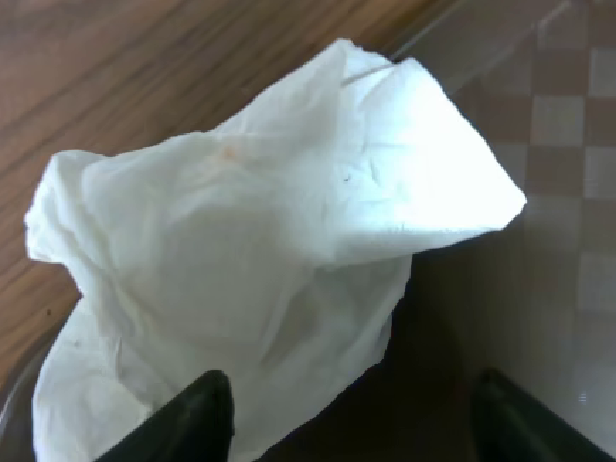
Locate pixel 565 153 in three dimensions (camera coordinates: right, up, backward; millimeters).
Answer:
(62, 19, -105)

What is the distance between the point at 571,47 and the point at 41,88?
16.3cm

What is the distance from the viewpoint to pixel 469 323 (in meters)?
0.105

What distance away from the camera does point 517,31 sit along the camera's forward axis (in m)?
0.113

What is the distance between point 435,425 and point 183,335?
6.0 centimetres

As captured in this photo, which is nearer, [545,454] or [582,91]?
[545,454]

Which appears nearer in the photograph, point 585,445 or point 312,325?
point 585,445

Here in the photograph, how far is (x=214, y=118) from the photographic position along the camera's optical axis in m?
0.140

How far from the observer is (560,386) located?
0.097m

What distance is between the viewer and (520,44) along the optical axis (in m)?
0.112

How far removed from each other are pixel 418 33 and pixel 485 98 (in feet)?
0.088

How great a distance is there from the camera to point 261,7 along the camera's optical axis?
142 mm

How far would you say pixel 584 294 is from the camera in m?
0.099

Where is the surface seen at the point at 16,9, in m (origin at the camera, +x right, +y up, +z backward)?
(-0.103, 0.079, -0.172)

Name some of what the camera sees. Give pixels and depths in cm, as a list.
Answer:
- crumpled white tissue (278, 244): 9.5 cm

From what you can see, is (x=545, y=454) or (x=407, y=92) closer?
(x=545, y=454)

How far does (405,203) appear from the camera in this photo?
0.099 metres

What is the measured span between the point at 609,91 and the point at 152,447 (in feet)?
0.394
